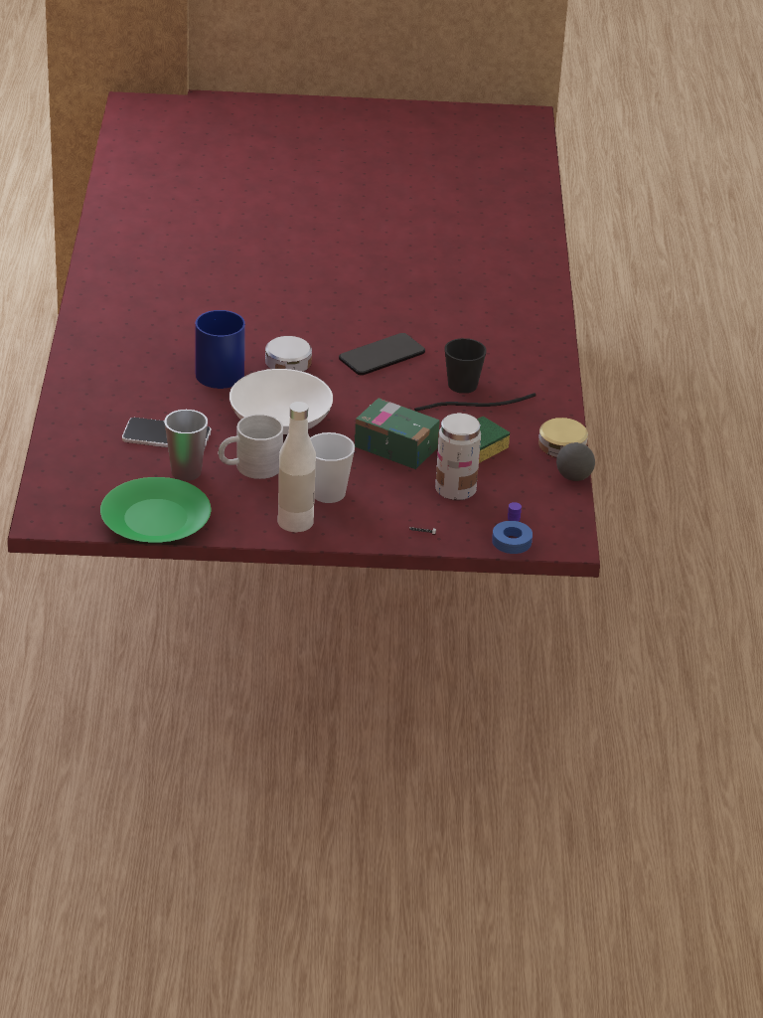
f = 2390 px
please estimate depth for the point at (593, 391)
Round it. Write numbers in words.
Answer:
Eighteen feet
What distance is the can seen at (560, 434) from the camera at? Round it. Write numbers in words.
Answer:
Fourteen feet
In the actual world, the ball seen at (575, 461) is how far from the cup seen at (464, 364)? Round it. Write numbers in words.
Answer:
One foot
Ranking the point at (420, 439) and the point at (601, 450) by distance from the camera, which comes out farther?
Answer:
The point at (601, 450)
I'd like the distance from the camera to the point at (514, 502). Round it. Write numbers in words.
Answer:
Thirteen feet
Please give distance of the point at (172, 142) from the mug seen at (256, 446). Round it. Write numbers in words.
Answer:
Four feet
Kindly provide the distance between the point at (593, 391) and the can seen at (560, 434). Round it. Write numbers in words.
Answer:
Four feet
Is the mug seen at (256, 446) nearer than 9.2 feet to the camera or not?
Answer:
No
